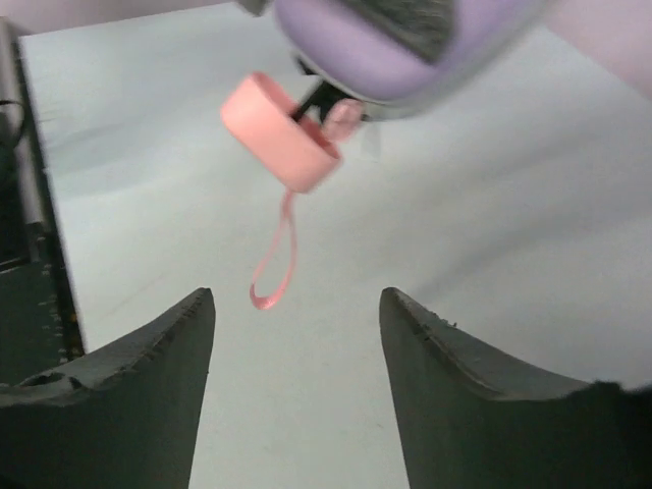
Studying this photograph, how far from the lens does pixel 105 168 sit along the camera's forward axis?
40.3cm

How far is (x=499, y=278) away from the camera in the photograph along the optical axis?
1.250 ft

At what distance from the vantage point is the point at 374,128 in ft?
1.56

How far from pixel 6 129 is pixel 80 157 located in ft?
0.27

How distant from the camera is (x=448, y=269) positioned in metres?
0.38

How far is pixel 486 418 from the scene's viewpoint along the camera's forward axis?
0.07m

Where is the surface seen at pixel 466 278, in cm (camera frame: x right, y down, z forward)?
(11.7, 2.9, 37.7)

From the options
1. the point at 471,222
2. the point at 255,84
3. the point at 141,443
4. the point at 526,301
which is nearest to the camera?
the point at 141,443

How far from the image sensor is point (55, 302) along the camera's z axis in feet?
1.06

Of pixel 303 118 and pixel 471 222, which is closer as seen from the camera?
pixel 303 118

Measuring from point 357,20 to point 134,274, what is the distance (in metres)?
0.28

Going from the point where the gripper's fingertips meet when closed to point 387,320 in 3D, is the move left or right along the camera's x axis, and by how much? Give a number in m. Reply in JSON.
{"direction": "right", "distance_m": 0.030}

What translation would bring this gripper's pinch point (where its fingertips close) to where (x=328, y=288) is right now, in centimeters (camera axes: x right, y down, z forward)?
(1.2, 1.8, 20.8)

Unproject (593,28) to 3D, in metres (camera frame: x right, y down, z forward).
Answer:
(0.377, -0.306, 0.642)

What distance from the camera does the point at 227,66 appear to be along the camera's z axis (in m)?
0.52

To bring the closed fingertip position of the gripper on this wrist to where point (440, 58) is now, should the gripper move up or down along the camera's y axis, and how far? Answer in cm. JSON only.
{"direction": "up", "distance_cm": 7.9}

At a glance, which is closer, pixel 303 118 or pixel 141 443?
pixel 141 443

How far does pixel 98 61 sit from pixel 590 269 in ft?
1.84

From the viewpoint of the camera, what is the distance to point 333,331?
336 mm

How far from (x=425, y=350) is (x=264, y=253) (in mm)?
283

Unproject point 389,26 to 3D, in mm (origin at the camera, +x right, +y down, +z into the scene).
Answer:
(20, -70, 142)

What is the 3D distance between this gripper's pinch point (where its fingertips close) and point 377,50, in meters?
0.09

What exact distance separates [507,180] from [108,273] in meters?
0.38

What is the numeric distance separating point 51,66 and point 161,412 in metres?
0.54

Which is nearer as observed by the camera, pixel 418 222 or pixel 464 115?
pixel 418 222

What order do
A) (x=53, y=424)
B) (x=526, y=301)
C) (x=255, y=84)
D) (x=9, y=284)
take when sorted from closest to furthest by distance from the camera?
(x=53, y=424), (x=255, y=84), (x=9, y=284), (x=526, y=301)

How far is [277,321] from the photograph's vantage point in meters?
0.34
